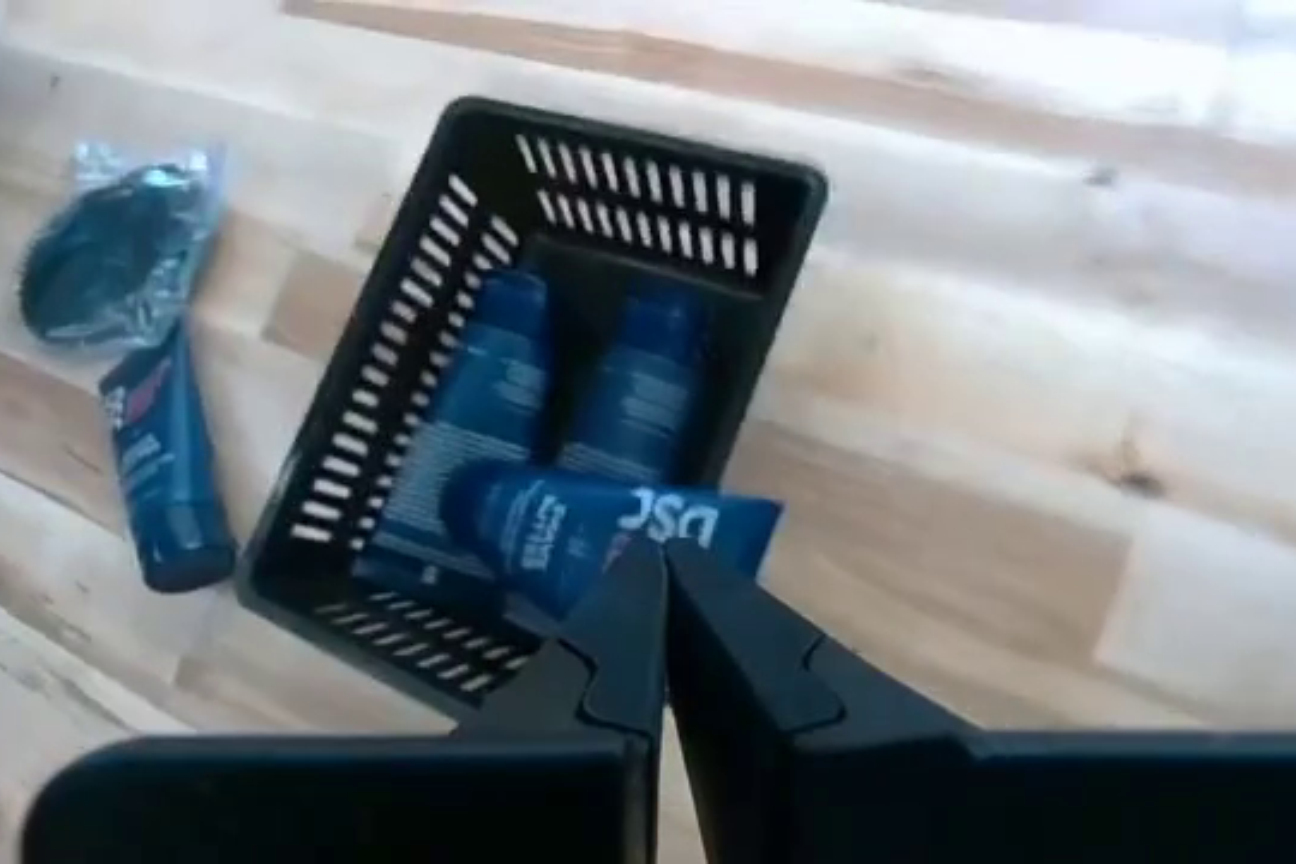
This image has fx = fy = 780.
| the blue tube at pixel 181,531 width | 3.1 cm |
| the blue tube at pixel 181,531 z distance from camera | 25.2 cm |
